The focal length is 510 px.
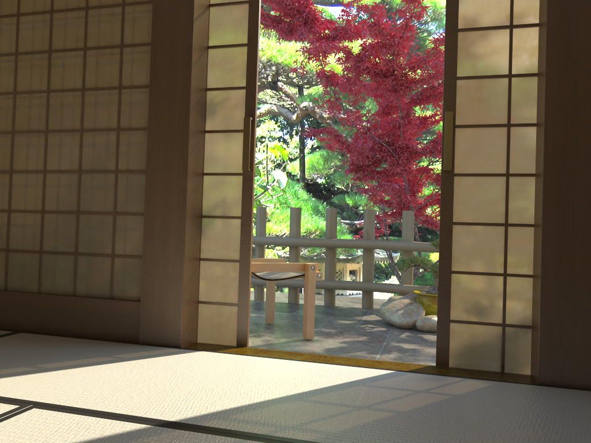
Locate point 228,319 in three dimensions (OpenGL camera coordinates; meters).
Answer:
(-0.39, -0.56, -2.94)

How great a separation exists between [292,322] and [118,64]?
241cm

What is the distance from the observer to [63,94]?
315 centimetres

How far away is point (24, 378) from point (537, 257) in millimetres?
2339

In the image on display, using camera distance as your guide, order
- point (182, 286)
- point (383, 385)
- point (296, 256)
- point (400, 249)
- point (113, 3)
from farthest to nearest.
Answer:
point (296, 256), point (400, 249), point (113, 3), point (182, 286), point (383, 385)

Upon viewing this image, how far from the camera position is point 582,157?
2.29 m

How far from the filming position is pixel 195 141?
2.89 meters

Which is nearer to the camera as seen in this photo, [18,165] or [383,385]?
[383,385]

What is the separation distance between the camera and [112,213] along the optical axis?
3.03 m

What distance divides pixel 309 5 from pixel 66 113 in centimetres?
383

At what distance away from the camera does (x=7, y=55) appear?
10.7 ft

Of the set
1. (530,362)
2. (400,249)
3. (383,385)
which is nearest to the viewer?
(383,385)

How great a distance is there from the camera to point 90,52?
122 inches

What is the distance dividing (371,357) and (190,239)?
4.36ft

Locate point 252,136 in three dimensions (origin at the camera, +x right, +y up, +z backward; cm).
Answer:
(-25, 49, -292)

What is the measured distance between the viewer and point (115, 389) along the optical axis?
2031 mm

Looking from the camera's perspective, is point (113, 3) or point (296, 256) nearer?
point (113, 3)

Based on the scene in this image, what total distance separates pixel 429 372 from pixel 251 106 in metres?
1.72

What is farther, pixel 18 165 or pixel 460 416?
pixel 18 165

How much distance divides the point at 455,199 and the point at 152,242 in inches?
65.1

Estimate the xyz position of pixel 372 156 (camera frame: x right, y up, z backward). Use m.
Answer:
(0.86, 0.73, -5.72)

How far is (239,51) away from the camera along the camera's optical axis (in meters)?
2.97

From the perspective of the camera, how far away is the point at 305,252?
8912mm
